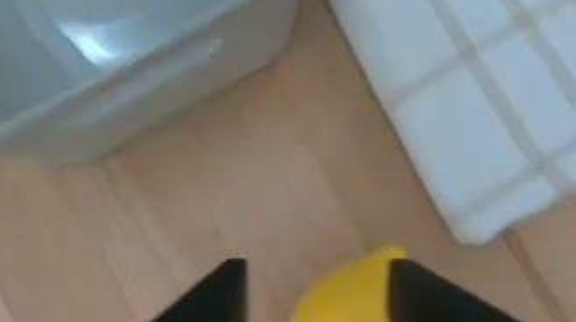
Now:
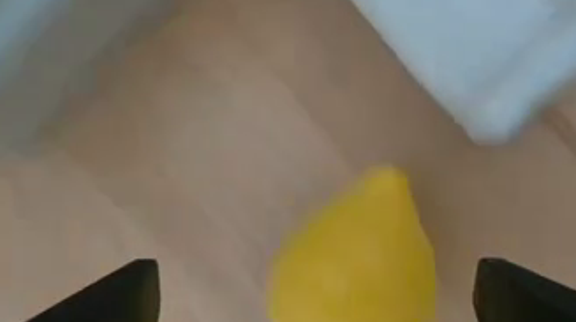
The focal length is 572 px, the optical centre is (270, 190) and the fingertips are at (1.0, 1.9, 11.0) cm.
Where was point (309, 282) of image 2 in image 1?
out of view
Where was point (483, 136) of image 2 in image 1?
[465, 238]
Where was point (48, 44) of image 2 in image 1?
[158, 99]
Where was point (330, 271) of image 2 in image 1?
[340, 319]
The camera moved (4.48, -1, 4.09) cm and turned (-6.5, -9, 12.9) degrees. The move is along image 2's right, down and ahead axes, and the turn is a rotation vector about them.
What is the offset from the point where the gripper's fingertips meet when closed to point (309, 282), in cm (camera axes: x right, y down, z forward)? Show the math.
Same point in image 1: out of view, so can't triangulate
Depth ≈ 14.7 cm
Right of the camera = (x − centre x) × depth ÷ focal length = (309 − 270) × 14.7 ÷ 572 = 1.0 cm
Down from the camera = (y − centre y) × depth ÷ focal length = (282 − 190) × 14.7 ÷ 572 = 2.4 cm
Offset = (right, down, depth) − fingertips = (1.0, 2.4, 14.7) − (1.0, 1.9, 11.0) = (0.0, 0.5, 3.7) cm
Is that point where the fingertips would close? no
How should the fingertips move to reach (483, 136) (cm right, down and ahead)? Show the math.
Same point in image 1: (465, 238)
Lens distortion: small
With the camera's turn undone = (465, 238) rotated by (6.5, 9, -12.9) degrees = (570, 116)
Parallax in x = 570 − 483 = 87 px
Pixels from centre = 570 − 270 = 300 px
Depth = (focal length × move right − pixels from centre × move ahead) ÷ parallax = (572 × 4.48 − 300 × 4.09) ÷ 87 = (2562.56 − 1227) ÷ 87 = 1335.56 ÷ 87 = 15.4 cm
Right of the camera = (x − centre x) × depth ÷ focal length = (483 − 270) × 15.4 ÷ 572 = 5.7 cm
Down from the camera = (y − centre y) × depth ÷ focal length = (136 − 190) × 15.4 ÷ 572 = -1.5 cm
Offset = (right, down, depth) − fingertips = (5.7, -1.5, 15.4) − (1.0, 1.9, 11.0) = (4.7, -3.4, 4.4) cm
Is that point where the fingertips would close? no
